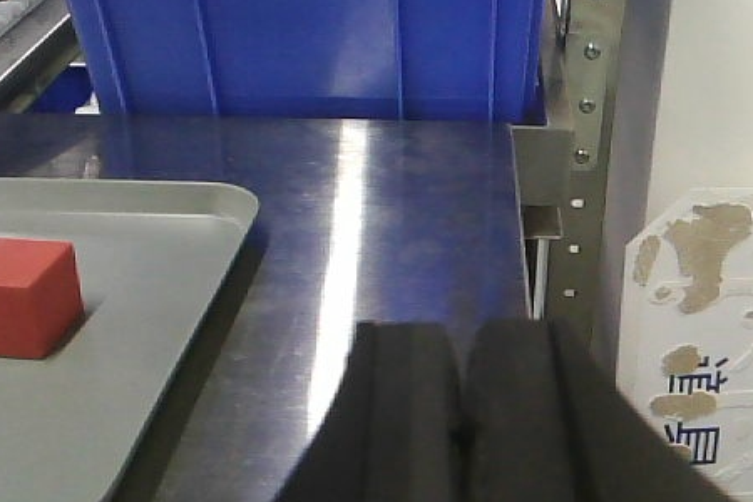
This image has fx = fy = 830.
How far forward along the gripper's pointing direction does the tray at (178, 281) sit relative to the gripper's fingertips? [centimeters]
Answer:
Roughly 24.0 centimeters ahead of the tips.
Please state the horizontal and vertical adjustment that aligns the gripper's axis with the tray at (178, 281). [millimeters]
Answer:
The gripper should go 130 millimeters left and 124 millimeters down.
